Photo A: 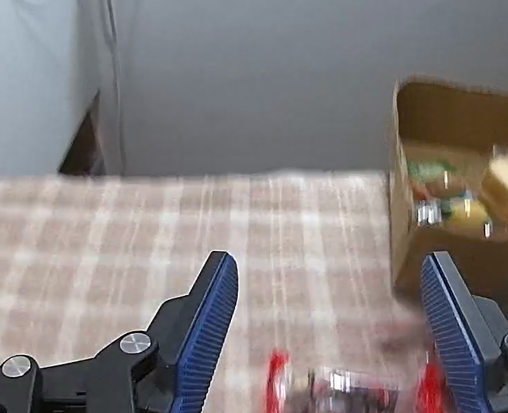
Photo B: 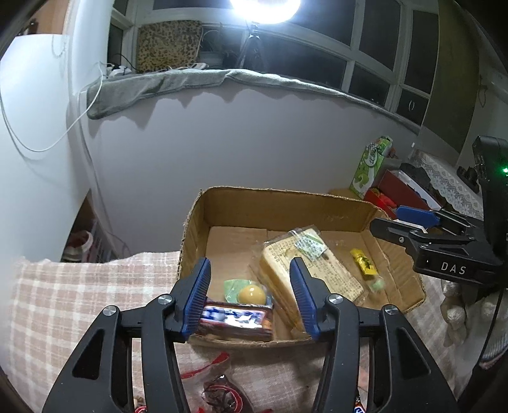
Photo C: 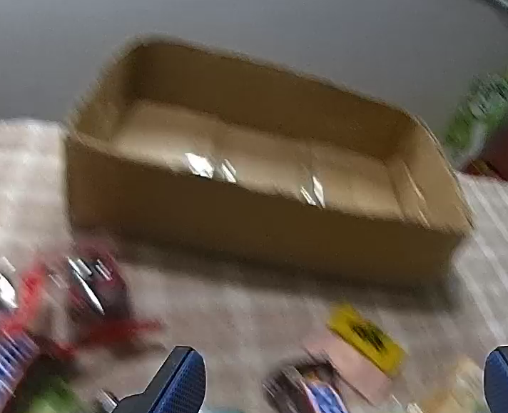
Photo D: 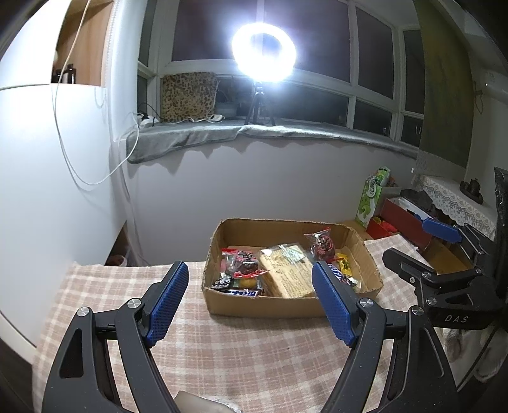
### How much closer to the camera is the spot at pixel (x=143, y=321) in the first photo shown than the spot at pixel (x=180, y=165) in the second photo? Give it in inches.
13.4

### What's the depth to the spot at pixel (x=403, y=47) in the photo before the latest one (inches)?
31.8

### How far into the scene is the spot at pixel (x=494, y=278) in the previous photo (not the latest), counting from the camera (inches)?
14.1

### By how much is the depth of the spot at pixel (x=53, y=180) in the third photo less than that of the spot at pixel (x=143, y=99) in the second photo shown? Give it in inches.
4.5

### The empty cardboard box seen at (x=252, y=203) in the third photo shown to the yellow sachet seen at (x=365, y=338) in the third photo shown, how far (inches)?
4.4

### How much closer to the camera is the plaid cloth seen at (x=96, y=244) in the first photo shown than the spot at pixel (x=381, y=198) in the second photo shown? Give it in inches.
17.9

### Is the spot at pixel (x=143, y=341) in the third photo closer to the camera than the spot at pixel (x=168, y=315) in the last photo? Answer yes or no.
no

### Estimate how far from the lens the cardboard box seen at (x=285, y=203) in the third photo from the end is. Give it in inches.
9.9

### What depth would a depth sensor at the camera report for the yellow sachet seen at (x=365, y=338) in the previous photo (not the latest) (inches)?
10.1

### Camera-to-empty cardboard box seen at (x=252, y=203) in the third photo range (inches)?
9.2

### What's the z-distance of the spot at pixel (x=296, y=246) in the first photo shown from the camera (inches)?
10.7

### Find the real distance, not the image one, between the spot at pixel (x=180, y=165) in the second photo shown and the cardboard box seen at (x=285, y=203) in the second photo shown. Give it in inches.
17.2

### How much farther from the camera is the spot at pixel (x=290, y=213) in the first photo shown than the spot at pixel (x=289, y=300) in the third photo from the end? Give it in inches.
5.0

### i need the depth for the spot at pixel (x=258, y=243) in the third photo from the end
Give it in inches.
9.9

